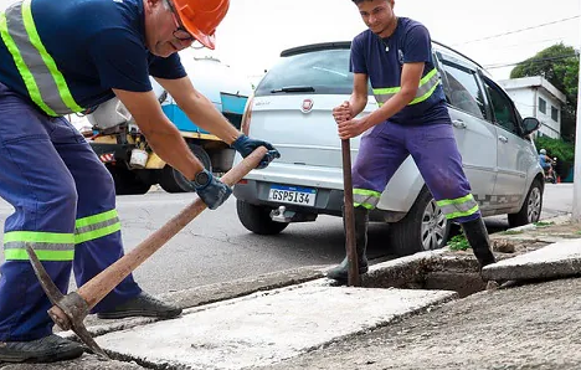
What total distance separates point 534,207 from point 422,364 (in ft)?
22.7

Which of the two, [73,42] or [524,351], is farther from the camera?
[73,42]

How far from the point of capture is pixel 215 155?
14.2 metres

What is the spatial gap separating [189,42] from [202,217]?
199 inches

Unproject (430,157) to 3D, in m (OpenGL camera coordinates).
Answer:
(0.80, 0.16, -3.66)

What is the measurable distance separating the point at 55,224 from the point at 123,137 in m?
9.64

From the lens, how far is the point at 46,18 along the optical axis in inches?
92.8

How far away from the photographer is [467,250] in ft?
14.5

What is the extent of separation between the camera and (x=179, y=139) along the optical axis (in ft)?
8.41

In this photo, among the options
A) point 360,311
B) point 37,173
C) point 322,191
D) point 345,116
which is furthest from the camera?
point 322,191

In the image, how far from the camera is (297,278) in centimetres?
383

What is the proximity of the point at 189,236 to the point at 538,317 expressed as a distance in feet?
15.4

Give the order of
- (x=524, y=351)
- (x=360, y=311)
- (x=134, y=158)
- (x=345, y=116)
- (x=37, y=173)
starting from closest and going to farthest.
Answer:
1. (x=524, y=351)
2. (x=37, y=173)
3. (x=360, y=311)
4. (x=345, y=116)
5. (x=134, y=158)

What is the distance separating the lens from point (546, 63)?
139 ft

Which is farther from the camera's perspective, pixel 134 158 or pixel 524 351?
pixel 134 158

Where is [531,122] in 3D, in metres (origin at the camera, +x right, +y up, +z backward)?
(2.52, 0.65, -6.65)

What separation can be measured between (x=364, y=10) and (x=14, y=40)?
1.95 meters

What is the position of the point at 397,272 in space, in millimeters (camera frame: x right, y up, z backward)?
(670, -546, -3962)

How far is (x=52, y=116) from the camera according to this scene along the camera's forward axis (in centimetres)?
255

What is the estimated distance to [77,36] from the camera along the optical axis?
231cm

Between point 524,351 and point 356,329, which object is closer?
point 524,351

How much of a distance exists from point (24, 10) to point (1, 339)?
1.21 m

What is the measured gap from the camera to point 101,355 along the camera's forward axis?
226 cm
